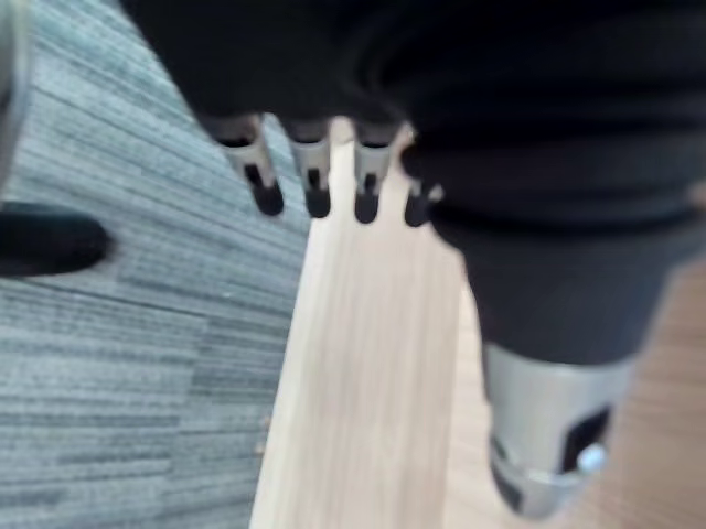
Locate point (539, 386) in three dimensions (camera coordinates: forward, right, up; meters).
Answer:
(0.065, 0.035, -0.022)

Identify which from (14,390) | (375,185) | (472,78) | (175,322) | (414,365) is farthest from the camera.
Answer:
(414,365)

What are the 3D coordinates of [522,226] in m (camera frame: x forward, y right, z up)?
(0.050, 0.024, 0.007)

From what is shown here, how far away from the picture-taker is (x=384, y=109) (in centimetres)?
6.6

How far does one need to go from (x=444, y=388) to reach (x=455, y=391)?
3.1 cm

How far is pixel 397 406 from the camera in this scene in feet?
1.72

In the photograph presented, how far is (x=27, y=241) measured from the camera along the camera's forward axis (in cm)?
28.3

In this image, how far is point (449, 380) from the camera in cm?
62.4

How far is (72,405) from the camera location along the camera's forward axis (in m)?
0.32

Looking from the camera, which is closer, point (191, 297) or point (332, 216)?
point (191, 297)

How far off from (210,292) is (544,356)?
0.41 metres

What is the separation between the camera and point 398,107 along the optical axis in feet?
0.18

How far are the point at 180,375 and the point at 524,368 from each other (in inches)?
15.96

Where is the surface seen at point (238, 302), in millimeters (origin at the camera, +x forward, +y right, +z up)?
(429, -157, -35)

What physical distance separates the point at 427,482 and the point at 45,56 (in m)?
0.74

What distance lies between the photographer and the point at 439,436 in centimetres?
59.4

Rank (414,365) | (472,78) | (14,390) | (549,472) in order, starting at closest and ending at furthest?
(472,78) → (549,472) → (14,390) → (414,365)

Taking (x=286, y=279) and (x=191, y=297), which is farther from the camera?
(x=286, y=279)

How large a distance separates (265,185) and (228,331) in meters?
0.32

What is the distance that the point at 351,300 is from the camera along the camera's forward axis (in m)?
0.48

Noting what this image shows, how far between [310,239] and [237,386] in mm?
225

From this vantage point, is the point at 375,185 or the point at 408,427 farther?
the point at 408,427

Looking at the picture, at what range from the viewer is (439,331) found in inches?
24.20
